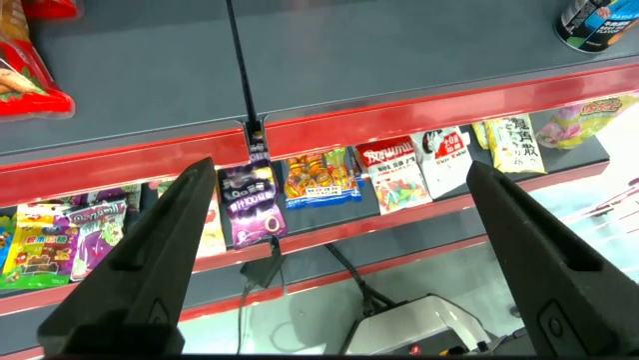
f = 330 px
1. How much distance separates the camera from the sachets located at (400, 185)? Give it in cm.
72.7 centimeters.
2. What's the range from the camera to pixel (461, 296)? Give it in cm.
117.3 centimeters.
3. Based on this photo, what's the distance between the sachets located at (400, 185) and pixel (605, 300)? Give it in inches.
26.3 inches.
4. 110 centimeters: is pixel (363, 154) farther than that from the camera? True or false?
False.
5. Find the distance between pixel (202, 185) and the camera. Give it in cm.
11.1 centimeters.
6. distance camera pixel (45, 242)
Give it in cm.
63.7 centimeters.
